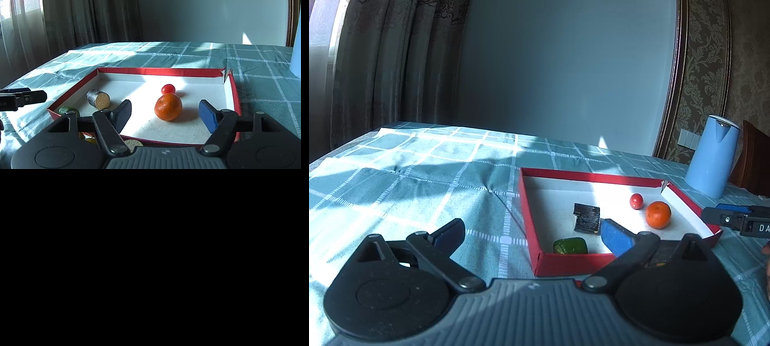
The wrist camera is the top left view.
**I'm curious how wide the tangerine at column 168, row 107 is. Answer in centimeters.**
4.4 centimeters

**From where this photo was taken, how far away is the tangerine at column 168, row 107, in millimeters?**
Maybe 229 millimeters.

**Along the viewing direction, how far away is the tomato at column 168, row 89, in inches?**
I'd say 11.4 inches.

